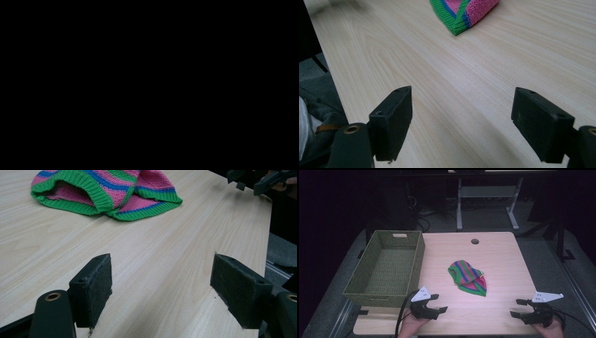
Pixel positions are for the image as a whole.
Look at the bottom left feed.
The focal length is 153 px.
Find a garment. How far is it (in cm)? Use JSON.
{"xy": [105, 192], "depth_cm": 21.1}
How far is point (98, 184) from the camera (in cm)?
21.1
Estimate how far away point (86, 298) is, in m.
0.07
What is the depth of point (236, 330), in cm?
14.9
